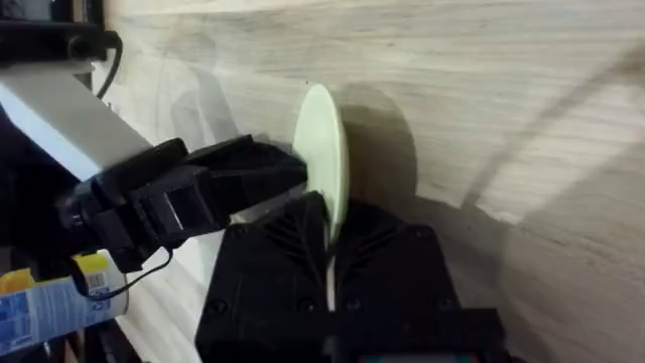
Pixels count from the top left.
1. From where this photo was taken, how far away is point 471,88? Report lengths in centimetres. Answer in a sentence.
From where the picture was taken, point 471,88 is about 17.7 cm away.
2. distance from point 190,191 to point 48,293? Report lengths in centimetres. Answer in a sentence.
A straight line from point 190,191 to point 48,293 would be 45.8 cm long.
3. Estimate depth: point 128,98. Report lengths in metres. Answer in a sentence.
In this image, the depth of point 128,98 is roughly 0.501 m.
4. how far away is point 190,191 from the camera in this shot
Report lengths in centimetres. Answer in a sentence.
The camera sees point 190,191 at a depth of 21.3 cm.
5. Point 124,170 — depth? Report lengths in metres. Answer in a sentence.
The distance from the camera to point 124,170 is 0.229 m.
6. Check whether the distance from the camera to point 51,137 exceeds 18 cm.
yes
